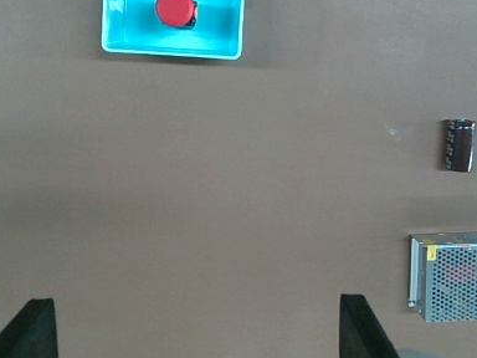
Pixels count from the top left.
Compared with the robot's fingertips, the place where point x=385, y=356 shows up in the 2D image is lower.
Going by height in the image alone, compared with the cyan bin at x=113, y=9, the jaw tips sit lower.
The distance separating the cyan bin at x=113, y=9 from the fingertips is 41.4 centimetres.
